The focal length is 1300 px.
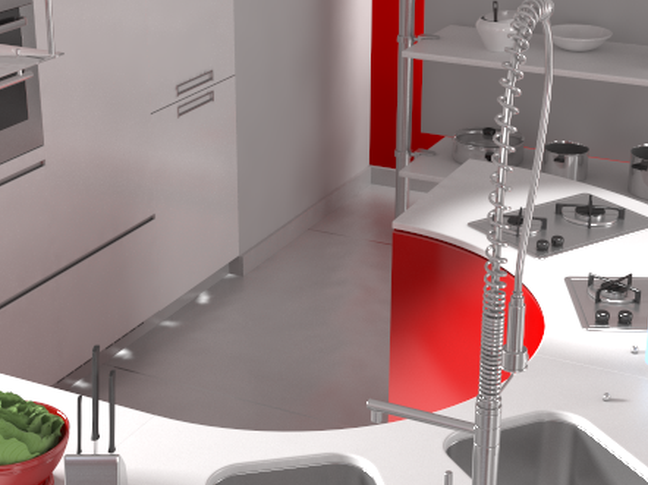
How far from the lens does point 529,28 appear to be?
6.07 feet

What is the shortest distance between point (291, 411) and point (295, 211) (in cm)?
158

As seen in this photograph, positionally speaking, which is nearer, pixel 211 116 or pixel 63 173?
pixel 63 173

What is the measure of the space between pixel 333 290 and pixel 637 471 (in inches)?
114

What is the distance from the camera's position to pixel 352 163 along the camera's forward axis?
20.6 feet

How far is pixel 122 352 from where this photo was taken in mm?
4770

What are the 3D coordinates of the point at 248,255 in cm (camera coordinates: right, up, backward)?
(-31, -5, -542)

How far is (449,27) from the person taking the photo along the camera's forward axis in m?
5.60

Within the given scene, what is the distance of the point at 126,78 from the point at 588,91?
6.92 feet

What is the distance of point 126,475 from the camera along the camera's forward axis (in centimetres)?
221

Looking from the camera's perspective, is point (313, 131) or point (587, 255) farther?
point (313, 131)

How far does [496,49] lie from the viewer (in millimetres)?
5175

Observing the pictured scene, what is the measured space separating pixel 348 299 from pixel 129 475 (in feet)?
9.35

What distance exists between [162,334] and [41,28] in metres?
1.40

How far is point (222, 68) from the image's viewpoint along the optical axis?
4986mm

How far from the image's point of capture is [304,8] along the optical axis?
18.1 ft

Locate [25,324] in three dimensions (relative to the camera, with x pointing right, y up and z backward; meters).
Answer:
(-0.95, -0.26, -4.15)

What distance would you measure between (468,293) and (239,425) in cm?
114

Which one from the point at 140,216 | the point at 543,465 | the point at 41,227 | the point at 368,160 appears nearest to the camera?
the point at 543,465

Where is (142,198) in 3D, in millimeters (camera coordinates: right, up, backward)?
(-649, 158, -4643)

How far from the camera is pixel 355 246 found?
5.71 meters

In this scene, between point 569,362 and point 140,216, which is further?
point 140,216

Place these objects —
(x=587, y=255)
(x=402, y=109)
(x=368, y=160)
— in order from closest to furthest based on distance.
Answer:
(x=587, y=255), (x=402, y=109), (x=368, y=160)
